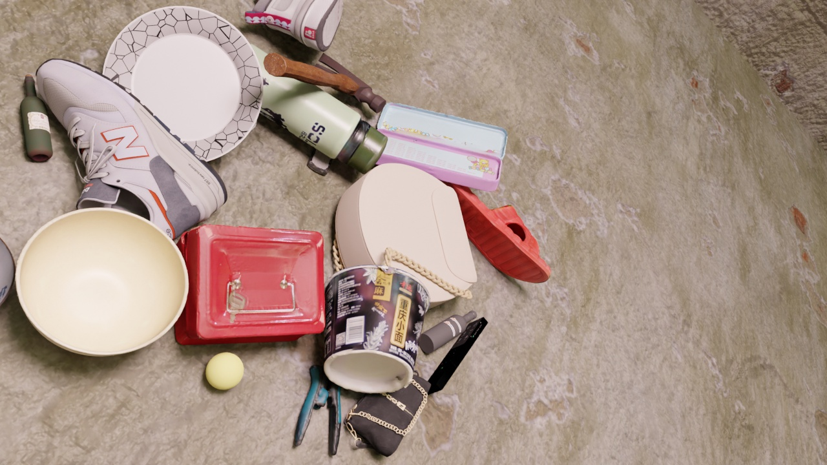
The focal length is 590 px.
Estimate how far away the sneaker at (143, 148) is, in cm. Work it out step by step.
Opposite edges: (37, 68), (204, 220)
Physical span across the view ≈ 24.7 cm
Span in the image = √((204 - 37)² + (220 - 68)²) = 226 px
Distance from the camera = focal length × physical span / span in the image = 590 × 24.7 / 226 = 64.5 cm
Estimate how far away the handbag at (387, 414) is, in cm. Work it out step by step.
Opposite edges: (415, 373), (360, 447)
Physical span across the view ≈ 11.8 cm
Span in the image = √((415 - 360)² + (447 - 373)²) = 92 px
Distance from the camera = focal length × physical span / span in the image = 590 × 11.8 / 92 = 75.7 cm
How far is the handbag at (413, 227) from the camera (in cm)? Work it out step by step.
Opposite edges: (333, 241), (469, 241)
Physical span across the view ≈ 19.4 cm
Span in the image = 469 - 333 = 136 px
Distance from the camera = focal length × physical span / span in the image = 590 × 19.4 / 136 = 84.2 cm
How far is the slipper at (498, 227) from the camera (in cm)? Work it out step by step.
Opposite edges: (446, 183), (548, 278)
Physical span across the view ≈ 22.7 cm
Span in the image = √((548 - 446)² + (278 - 183)²) = 139 px
Distance from the camera = focal length × physical span / span in the image = 590 × 22.7 / 139 = 96.4 cm
